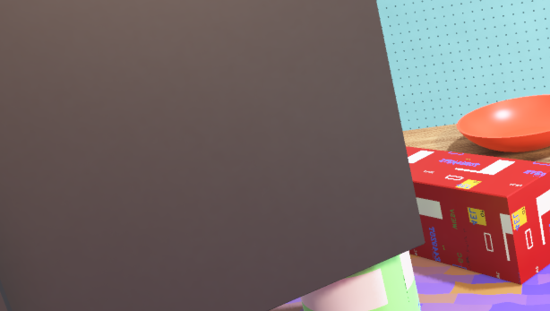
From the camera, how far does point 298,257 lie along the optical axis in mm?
428

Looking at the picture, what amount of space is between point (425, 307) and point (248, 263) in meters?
0.182

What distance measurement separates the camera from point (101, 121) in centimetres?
37.1

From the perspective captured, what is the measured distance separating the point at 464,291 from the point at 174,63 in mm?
293

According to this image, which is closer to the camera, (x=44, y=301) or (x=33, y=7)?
(x=33, y=7)

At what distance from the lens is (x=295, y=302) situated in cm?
59.5

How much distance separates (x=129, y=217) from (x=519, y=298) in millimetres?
290

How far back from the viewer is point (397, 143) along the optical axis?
1.440 feet

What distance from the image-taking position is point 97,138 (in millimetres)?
372

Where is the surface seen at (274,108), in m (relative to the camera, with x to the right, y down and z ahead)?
(0.000, -0.025, 0.405)

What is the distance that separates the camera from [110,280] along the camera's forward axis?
38.8 centimetres

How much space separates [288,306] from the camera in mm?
590

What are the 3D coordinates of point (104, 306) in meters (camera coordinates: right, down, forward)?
(-0.089, 0.079, 0.389)

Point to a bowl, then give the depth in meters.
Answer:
(524, 122), 0.855 meters

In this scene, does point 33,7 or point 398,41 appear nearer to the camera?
point 33,7

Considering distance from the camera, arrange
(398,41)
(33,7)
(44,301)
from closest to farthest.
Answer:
(33,7)
(44,301)
(398,41)

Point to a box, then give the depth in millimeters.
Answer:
[489, 212], 535 millimeters

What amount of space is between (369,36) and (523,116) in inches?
19.63

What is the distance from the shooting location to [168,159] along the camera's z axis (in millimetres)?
388
